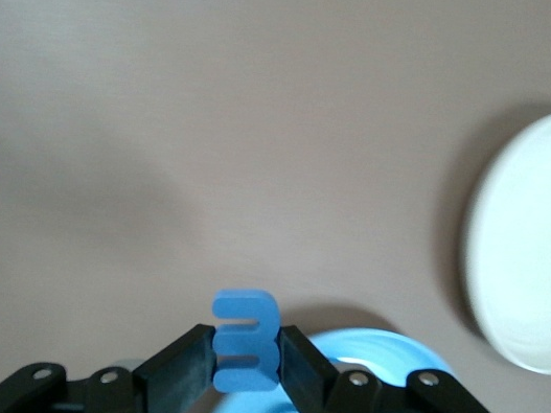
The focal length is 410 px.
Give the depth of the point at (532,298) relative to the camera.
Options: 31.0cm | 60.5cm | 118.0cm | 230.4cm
31.0cm
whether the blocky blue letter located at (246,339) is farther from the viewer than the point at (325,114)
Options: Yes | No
No
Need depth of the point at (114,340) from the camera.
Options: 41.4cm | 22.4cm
22.4cm
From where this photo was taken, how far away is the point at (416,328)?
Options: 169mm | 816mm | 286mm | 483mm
286mm
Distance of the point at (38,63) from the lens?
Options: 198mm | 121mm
198mm
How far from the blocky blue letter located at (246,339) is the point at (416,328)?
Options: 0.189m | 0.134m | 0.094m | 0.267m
0.189m
